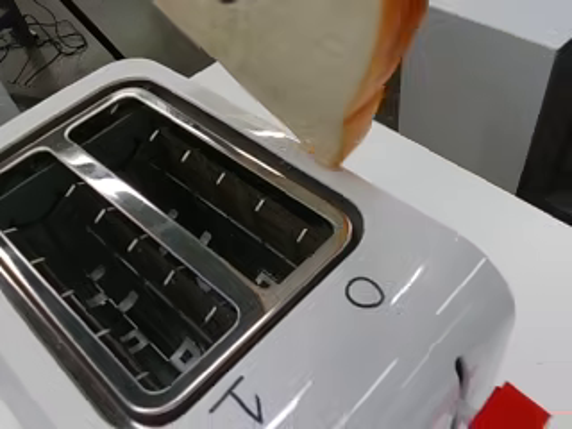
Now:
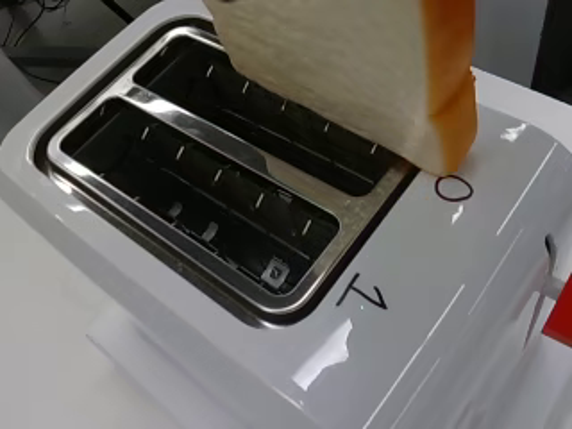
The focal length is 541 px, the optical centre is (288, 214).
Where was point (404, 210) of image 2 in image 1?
[309, 309]
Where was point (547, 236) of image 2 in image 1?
[459, 359]
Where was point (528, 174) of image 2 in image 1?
[445, 286]
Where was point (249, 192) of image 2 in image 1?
[161, 267]
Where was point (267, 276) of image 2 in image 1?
[176, 358]
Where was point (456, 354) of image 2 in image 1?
out of view
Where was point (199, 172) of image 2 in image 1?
[117, 238]
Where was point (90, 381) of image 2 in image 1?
out of view
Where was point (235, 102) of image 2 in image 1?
[176, 169]
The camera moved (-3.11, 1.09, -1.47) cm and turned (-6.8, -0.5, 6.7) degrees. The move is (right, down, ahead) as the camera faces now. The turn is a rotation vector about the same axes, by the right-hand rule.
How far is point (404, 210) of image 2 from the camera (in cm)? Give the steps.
In image 1: (309, 309)
Lens distortion: small
Corrected for the turn = (309, 309) rotated by (6.8, 0.5, -6.7) degrees = (320, 241)
Shift in x = 320 − 404 = -84 px
Pixels from centre = 320 − 288 = 32 px
Depth = (focal length × move right − pixels from centre × move ahead) / shift = (541 × (-3.11) − 32 × (-1.47)) / (-84) = (-1682.51 − (-47.04)) / (-84) = -1635.47 / (-84) = 19.5 cm
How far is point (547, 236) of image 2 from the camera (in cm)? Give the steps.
In image 1: (459, 359)
Lens distortion: small
Corrected for the turn = (459, 359) rotated by (6.8, 0.5, -6.7) degrees = (472, 272)
Shift in x = 472 − 547 = -75 px
Pixels from centre = 472 − 288 = 184 px
Depth = (focal length × move right − pixels from centre × move ahead) / shift = (541 × (-3.11) − 184 × (-1.47)) / (-75) = (-1682.51 − (-270.48)) / (-75) = -1412.03 / (-75) = 18.8 cm
